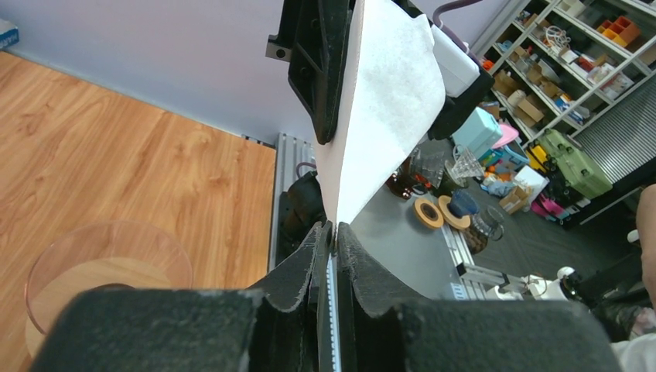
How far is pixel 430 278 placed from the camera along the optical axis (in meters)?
0.800

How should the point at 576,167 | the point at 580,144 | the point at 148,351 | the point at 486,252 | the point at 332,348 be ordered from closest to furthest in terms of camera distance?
the point at 148,351, the point at 332,348, the point at 486,252, the point at 576,167, the point at 580,144

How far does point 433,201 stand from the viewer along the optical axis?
1025mm

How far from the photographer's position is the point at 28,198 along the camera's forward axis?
475 mm

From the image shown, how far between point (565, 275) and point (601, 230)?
3.958 meters

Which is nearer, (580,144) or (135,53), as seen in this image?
(135,53)

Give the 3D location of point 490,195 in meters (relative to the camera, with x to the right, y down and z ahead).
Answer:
(1.653, 0.068, 3.517)

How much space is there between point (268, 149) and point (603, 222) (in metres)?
4.566

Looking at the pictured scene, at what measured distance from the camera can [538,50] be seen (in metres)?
4.437

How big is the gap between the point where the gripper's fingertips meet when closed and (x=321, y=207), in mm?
421

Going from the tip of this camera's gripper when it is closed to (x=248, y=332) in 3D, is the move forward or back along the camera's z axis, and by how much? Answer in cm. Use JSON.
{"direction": "back", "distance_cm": 11.6}

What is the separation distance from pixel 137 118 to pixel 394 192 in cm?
65.7

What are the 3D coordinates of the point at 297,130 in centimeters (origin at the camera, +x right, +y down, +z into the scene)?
(-9.7, -15.4, 88.5)

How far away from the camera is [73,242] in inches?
18.35

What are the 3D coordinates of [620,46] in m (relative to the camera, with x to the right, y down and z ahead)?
(3.066, -1.529, 3.541)

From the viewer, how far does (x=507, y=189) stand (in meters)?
3.514

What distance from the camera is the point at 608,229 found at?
387.5 centimetres

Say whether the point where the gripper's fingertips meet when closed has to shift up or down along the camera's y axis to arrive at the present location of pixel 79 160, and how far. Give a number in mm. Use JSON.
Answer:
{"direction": "up", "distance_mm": 66}

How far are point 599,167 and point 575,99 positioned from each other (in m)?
0.941

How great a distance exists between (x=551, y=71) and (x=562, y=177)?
1.467 metres

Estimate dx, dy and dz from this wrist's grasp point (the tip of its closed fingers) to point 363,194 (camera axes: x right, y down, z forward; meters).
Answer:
(0.015, -0.015, 0.004)

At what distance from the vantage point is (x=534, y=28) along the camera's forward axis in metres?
4.394

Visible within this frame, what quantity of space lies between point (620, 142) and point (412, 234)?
4076 mm

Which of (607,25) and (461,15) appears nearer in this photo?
(461,15)

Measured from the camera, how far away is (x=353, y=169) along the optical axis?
15.2cm

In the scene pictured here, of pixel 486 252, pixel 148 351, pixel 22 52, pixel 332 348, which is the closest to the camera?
pixel 148 351
